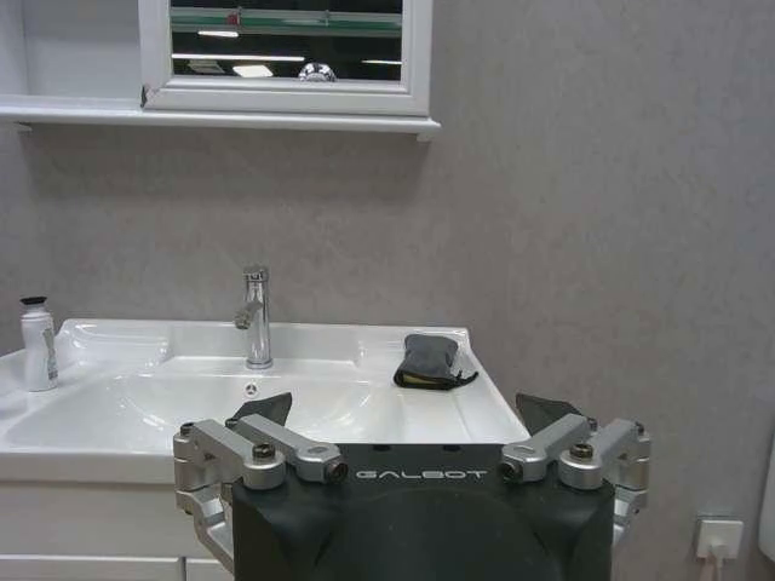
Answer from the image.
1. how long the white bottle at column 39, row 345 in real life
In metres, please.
approximately 0.148 metres
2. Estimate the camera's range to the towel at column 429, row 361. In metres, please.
approximately 0.811 metres
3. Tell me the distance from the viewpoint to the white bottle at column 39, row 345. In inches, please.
approximately 28.5 inches
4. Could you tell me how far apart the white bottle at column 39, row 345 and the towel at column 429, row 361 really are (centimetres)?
approximately 61.7 centimetres
